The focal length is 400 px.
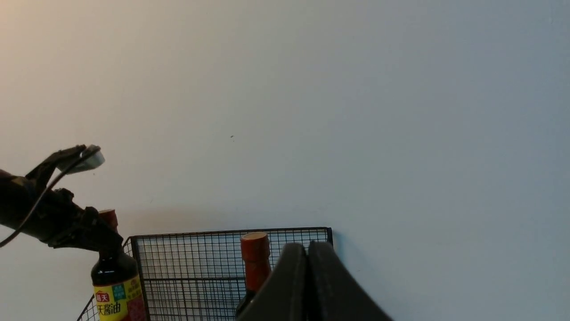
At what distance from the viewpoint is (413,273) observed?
606 millimetres

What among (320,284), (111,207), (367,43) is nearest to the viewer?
(320,284)

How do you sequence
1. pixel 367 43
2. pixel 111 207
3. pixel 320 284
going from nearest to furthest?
pixel 320 284
pixel 367 43
pixel 111 207

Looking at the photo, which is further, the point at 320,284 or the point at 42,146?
the point at 42,146

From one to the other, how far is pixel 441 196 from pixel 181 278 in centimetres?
44.8

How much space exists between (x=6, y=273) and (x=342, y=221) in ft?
2.217

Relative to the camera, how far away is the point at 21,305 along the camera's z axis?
803 mm

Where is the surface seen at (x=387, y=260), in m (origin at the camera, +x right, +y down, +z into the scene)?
(0.141, 0.140, 0.609)

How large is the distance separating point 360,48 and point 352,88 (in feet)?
0.179

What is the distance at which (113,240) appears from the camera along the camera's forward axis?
538 millimetres

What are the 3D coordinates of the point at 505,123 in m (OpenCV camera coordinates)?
(0.278, -0.059, 0.534)

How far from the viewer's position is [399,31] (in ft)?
1.759

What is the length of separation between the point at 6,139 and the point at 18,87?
9.8cm

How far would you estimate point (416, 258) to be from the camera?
23.57 inches

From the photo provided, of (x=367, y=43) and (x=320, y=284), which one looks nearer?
(x=320, y=284)

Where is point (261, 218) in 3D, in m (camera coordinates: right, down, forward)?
(-0.050, 0.079, 0.635)

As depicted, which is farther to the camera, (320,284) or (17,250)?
(17,250)

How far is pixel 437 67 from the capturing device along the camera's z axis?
0.536 m

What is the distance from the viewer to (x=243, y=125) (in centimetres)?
60.5

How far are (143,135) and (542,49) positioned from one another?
0.577 meters

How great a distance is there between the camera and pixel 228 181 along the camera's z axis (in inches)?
24.87

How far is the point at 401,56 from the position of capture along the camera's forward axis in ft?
1.777

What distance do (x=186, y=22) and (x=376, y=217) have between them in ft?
1.303
